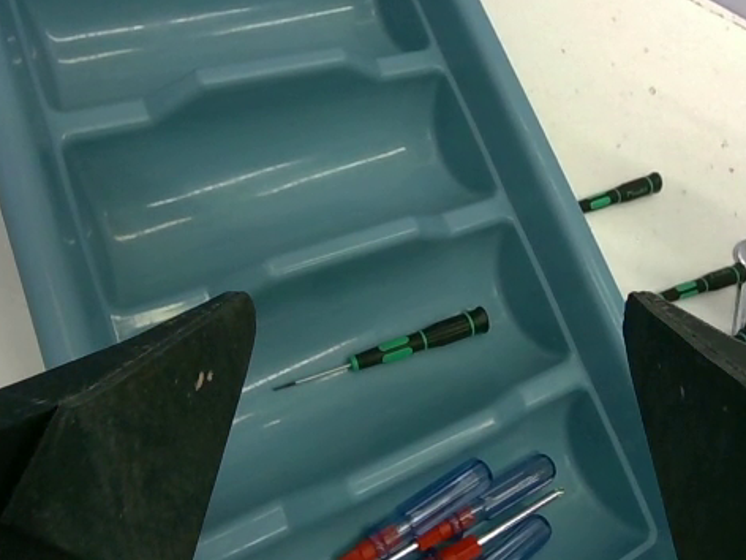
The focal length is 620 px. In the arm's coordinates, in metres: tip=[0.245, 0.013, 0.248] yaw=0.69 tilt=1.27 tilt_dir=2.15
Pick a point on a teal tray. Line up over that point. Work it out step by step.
Teal tray: pixel (269, 187)
Where the gripper would land: (305, 405)
Gap right in the image ≈ -0.035 m
Gap up in the image ≈ 0.141 m
Image right, in the arm's axes = (cos(yaw), sin(yaw)) = (cos(0.69), sin(0.69)) = (0.771, 0.637)
Image up, in the arm's axes = (-sin(yaw), cos(yaw)) = (-0.637, 0.771)
Move = gap right · image right + gap up · image up = -0.035 · (0.771, 0.637) + 0.141 · (-0.637, 0.771) = (-0.117, 0.086) m
Target = tip + move = (0.245, 0.013) + (-0.117, 0.086) = (0.128, 0.099) m
Length of the move = √((-0.117)² + 0.086²) = 0.145 m
Already lined up (within 0.02 m)? 0.145 ≥ 0.02, so no
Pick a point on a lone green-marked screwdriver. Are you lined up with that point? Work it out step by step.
Lone green-marked screwdriver: pixel (418, 340)
Where the gripper would land: (305, 405)
Gap right in the image ≈ 0.069 m
Gap up in the image ≈ 0.044 m
Image right, in the arm's axes = (cos(yaw), sin(yaw)) = (cos(0.69), sin(0.69)) = (0.771, 0.637)
Image up, in the arm's axes = (-sin(yaw), cos(yaw)) = (-0.637, 0.771)
Move = gap right · image right + gap up · image up = 0.069 · (0.771, 0.637) + 0.044 · (-0.637, 0.771) = (0.025, 0.078) m
Target = tip + move = (0.245, 0.013) + (0.025, 0.078) = (0.270, 0.091) m
Length of the move = √(0.025² + 0.078²) = 0.082 m
Lined up (within 0.02 m)? 0.082 ≥ 0.02, so no
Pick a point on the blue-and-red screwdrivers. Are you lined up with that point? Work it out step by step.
Blue-and-red screwdrivers: pixel (443, 530)
Where the gripper would land: (305, 405)
Gap right in the image ≈ 0.086 m
Gap up in the image ≈ -0.071 m
Image right, in the arm's axes = (cos(yaw), sin(yaw)) = (cos(0.69), sin(0.69)) = (0.771, 0.637)
Image up, in the arm's axes = (-sin(yaw), cos(yaw)) = (-0.637, 0.771)
Move = gap right · image right + gap up · image up = 0.086 · (0.771, 0.637) + (-0.071) · (-0.637, 0.771) = (0.112, 0.000) m
Target = tip + move = (0.245, 0.013) + (0.112, 0.000) = (0.357, 0.013) m
Length of the move = √(0.112² + 0.000²) = 0.112 m
Lined up (within 0.02 m)? 0.112 ≥ 0.02, so no
